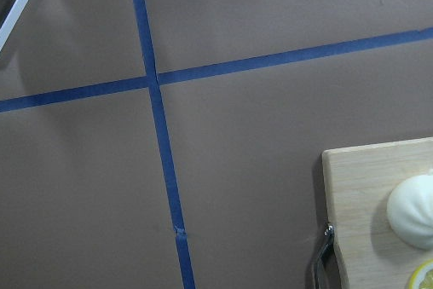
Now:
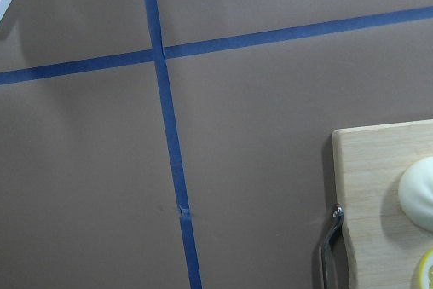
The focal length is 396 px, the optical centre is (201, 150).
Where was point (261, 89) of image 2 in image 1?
[252, 112]
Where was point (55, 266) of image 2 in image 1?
[55, 287]
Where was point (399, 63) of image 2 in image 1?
[384, 85]
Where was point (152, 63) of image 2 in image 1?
[147, 89]
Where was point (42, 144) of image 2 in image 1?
[41, 169]
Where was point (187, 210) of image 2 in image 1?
[183, 230]
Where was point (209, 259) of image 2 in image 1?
[204, 278]
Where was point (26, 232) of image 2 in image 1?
[27, 254]
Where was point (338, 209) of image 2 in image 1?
[329, 227]
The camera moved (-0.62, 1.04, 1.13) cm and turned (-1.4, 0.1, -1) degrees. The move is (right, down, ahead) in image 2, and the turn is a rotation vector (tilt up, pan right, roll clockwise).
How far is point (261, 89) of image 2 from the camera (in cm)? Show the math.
In image 1: (252, 112)
Lens distortion: small
Without the rotation = (252, 112) rotated by (1.4, -0.1, 1) degrees = (252, 103)
Parallax in y = 103 - 89 = 14 px
Pixels from centre = 103 - 150 = -47 px
Depth = (focal length × move down - pixels from centre × move ahead) / parallax = (396 × 1.04 - (-47) × 1.13) / 14 = (411.84 - (-53.11)) / 14 = 464.95 / 14 = 33.2 cm
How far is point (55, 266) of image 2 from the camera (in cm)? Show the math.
In image 1: (55, 287)
Lens distortion: small
Without the rotation = (55, 287) rotated by (1.4, -0.1, 1) degrees = (53, 274)
Parallax in y = 274 - 266 = 8 px, too small to triangulate
Depth ≈ 34.2 cm
